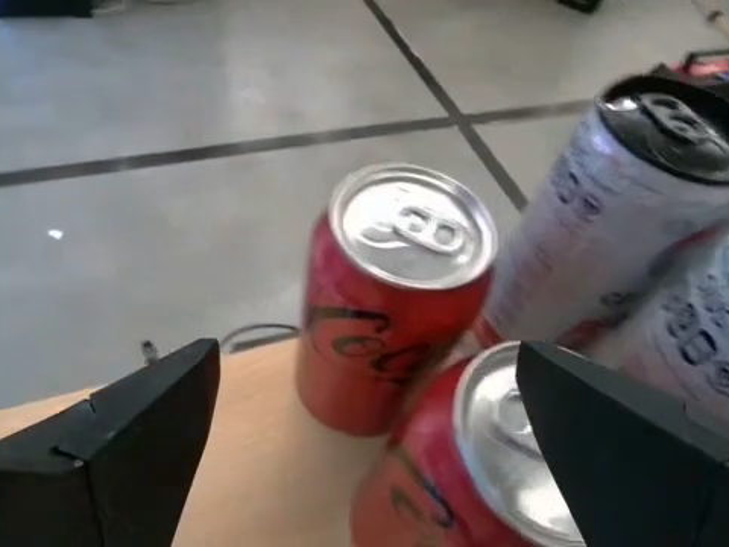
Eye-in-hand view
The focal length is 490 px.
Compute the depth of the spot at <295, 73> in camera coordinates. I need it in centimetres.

Close to 219.6 cm.

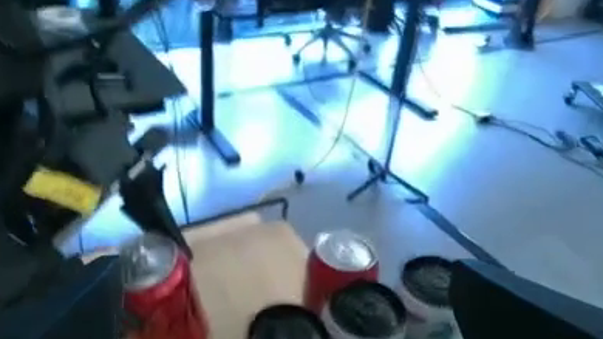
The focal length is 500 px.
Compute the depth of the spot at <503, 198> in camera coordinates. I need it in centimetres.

Close to 259.5 cm.

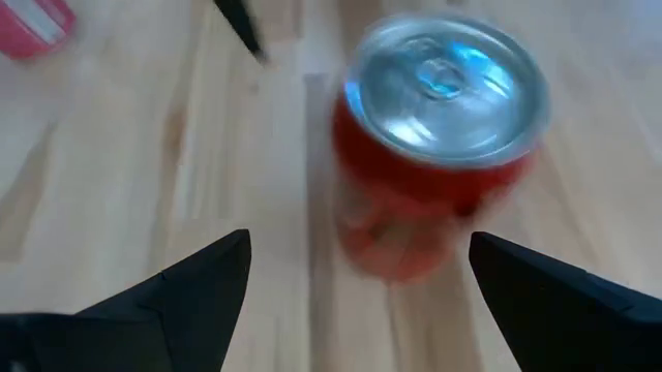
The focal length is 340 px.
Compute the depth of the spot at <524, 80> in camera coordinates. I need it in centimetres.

Close to 9.5 cm.

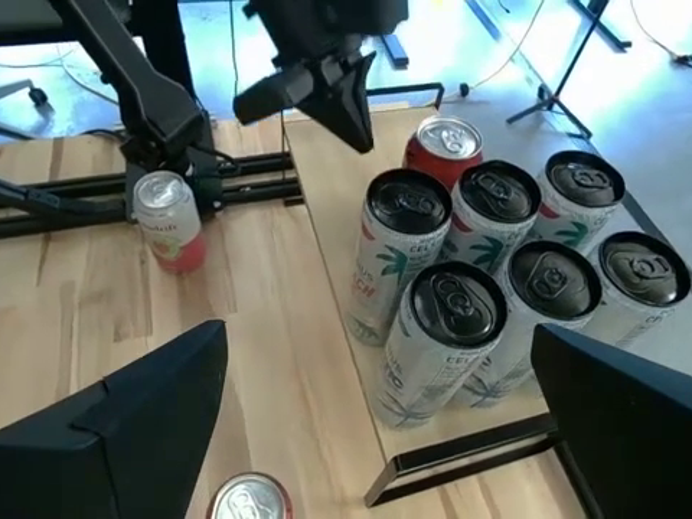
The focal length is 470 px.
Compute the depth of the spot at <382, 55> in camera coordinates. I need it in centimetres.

Close to 242.9 cm.

